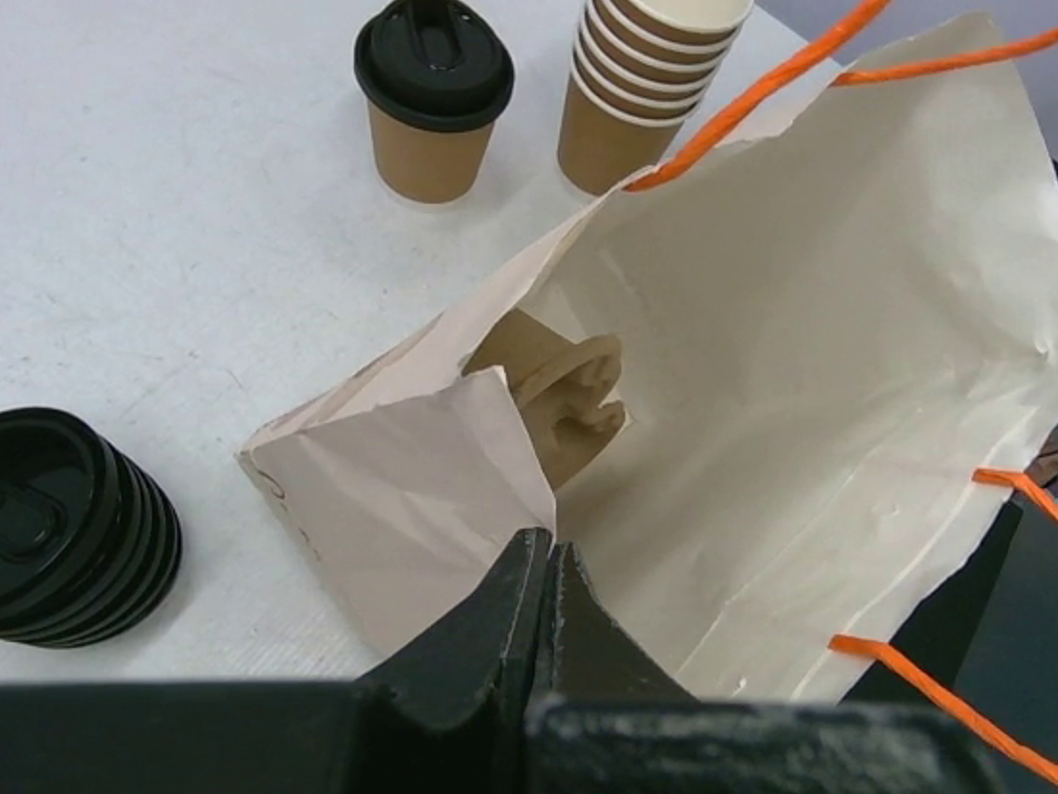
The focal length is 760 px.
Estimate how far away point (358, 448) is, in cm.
18.9
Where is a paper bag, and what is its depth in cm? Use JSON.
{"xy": [853, 308], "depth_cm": 28.7}
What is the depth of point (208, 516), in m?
0.389
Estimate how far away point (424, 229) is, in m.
0.486
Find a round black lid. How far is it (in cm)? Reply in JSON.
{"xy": [433, 64], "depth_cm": 40.8}
